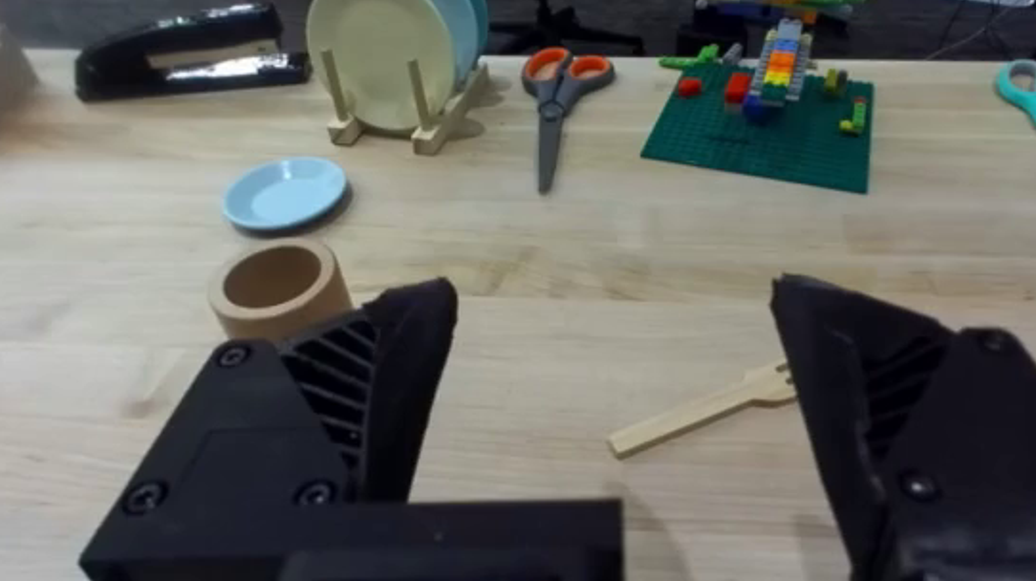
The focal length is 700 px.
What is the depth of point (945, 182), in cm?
48.2
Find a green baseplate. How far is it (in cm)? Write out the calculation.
Position in the image: (796, 148)
Opposite edges: (664, 110), (868, 138)
Size in pixels = √((868 - 664)² + (138 - 110)²) = 206 px
Physical size ≈ 15.6 cm
Distance = focal length · physical size / size in pixels = 700 · 15.6 / 206 = 53.0 cm
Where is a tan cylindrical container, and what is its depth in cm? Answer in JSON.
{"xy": [264, 279], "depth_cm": 35.8}
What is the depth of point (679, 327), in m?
0.39
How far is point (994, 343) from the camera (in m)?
0.14
